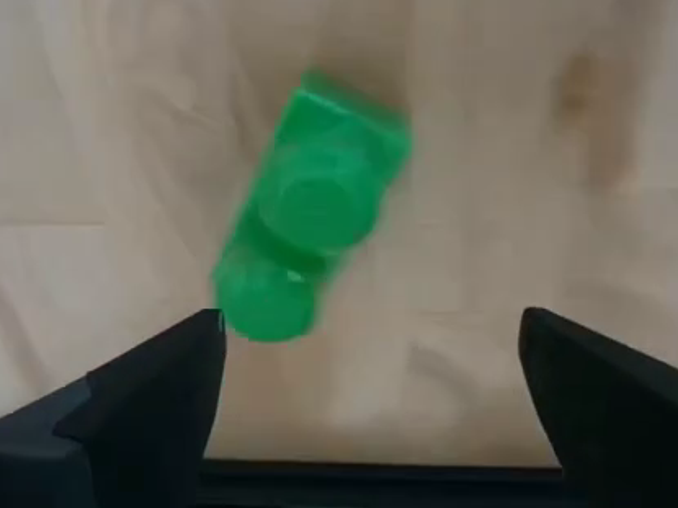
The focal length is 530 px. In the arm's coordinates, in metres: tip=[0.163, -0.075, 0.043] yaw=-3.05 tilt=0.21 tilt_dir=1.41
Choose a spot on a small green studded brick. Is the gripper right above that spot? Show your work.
Small green studded brick: at (307, 208)
Where the gripper would land: (376, 213)
Offset right in the image ≈ -0.015 m
Offset up in the image ≈ 0.017 m
Image right, in the arm's axes = (cos(yaw), sin(yaw)) = (cos(-3.05), sin(-3.05)) = (-0.996, -0.091)
Image up, in the arm's axes = (-sin(yaw), cos(yaw)) = (0.091, -0.996)
Move = offset right * image right + offset up * image up = -0.015 * (-0.996, -0.091) + 0.017 * (0.091, -0.996) = (0.016, -0.016) m
Goal = tip + move = (0.163, -0.075) + (0.016, -0.016) = (0.179, -0.091) m
Distance to move = sqrt(0.016^2 + (-0.016)^2) = 0.023 m
Lined up (within 0.02 m)? 0.023 >= 0.02, so no
